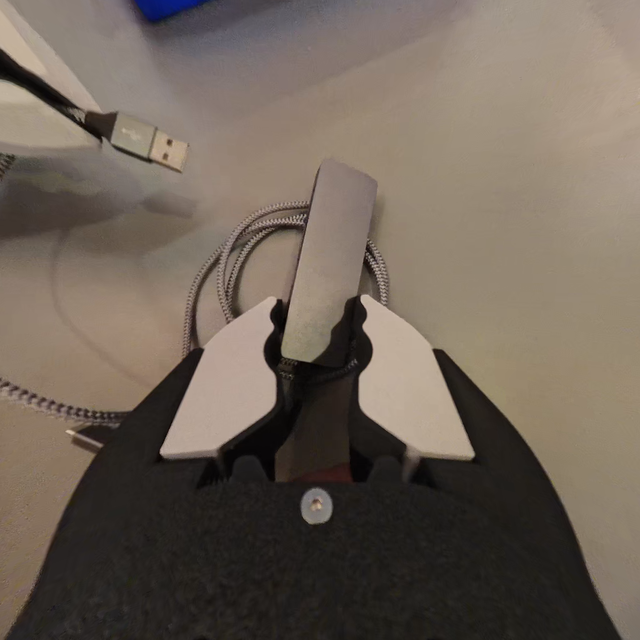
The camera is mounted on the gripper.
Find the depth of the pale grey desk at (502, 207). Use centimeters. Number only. 15.0
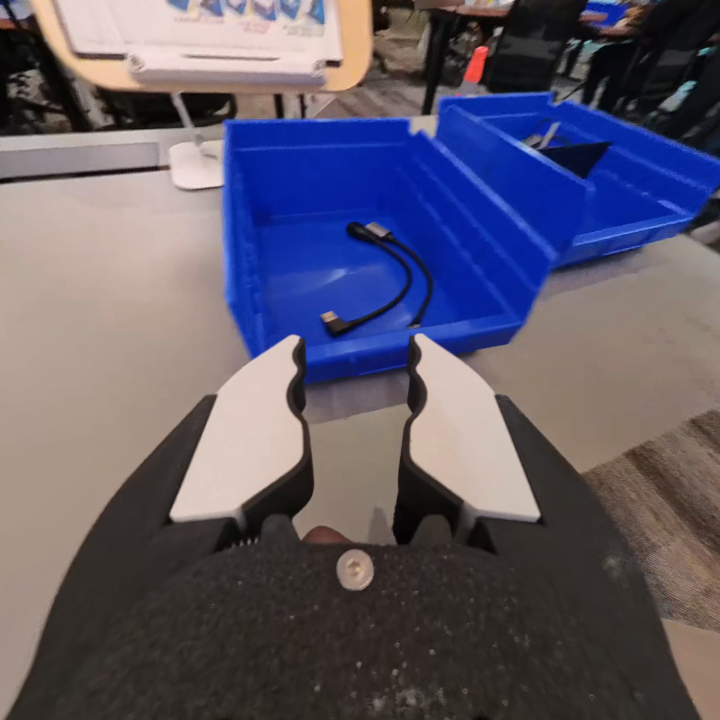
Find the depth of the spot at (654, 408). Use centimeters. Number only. 25.9
